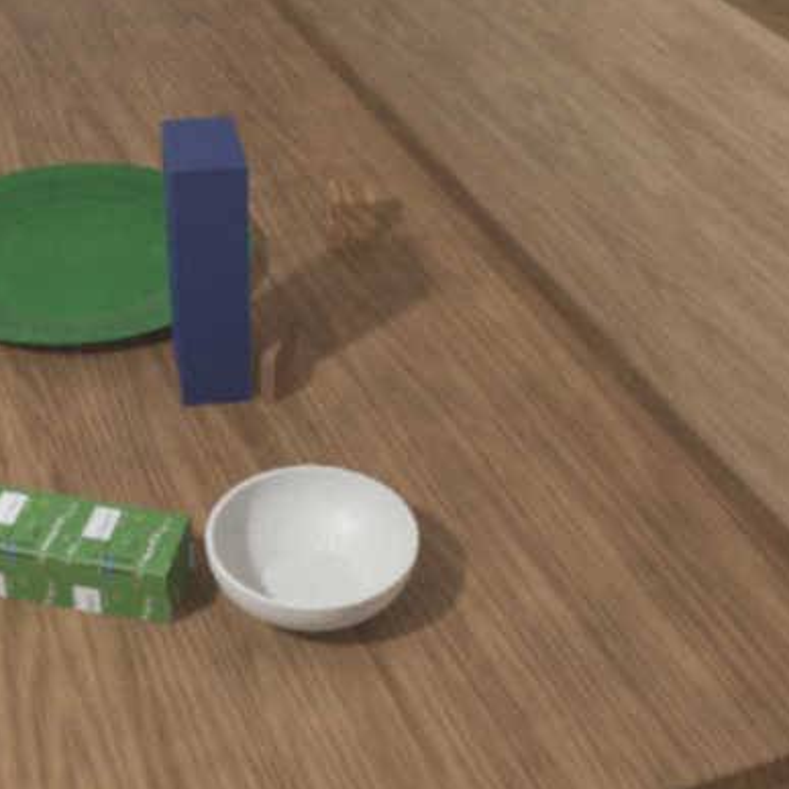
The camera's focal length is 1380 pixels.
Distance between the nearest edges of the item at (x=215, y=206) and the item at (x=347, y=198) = 15.8 centimeters
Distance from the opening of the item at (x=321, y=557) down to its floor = 3.8 centimeters
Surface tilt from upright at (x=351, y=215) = 0 degrees
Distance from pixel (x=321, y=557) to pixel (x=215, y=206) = 21.7 centimeters
